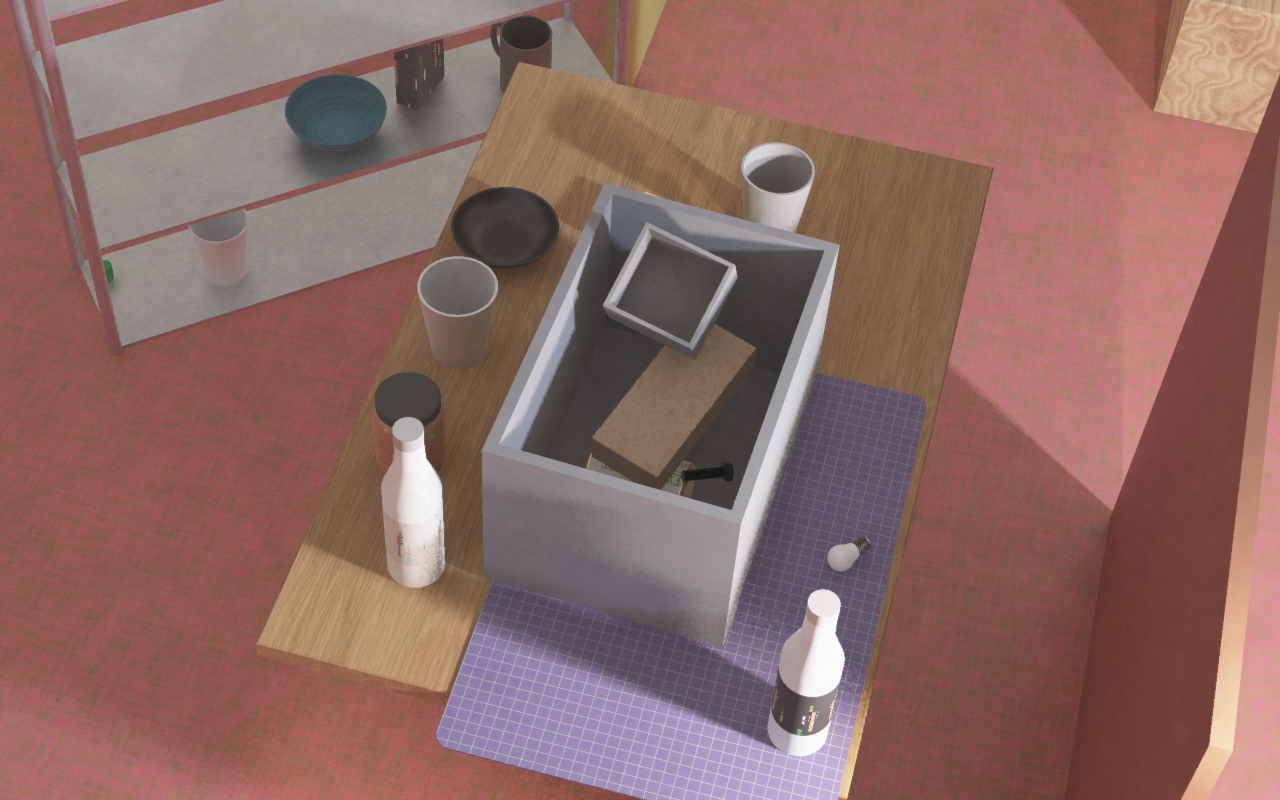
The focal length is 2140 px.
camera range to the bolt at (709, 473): 2.22 metres
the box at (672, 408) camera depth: 2.22 metres
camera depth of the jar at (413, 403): 2.23 metres
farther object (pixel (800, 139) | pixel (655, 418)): pixel (800, 139)
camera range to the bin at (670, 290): 2.26 metres
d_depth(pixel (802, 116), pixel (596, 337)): 1.20 metres
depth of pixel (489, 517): 2.14 metres
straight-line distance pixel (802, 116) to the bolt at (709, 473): 1.51 metres
